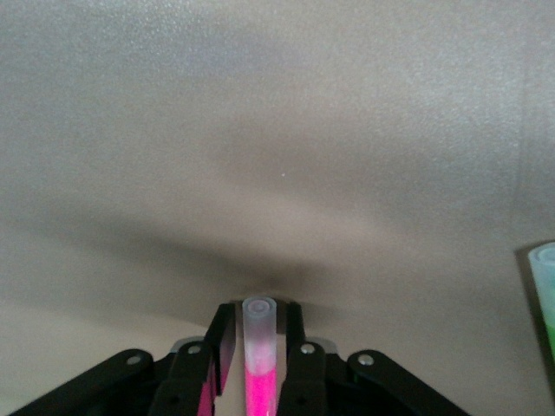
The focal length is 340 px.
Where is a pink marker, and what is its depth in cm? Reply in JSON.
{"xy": [258, 309], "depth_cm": 15.5}
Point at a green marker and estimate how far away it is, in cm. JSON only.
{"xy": [542, 256], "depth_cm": 13.4}
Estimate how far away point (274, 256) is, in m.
0.15
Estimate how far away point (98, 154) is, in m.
0.14
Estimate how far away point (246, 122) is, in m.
0.13
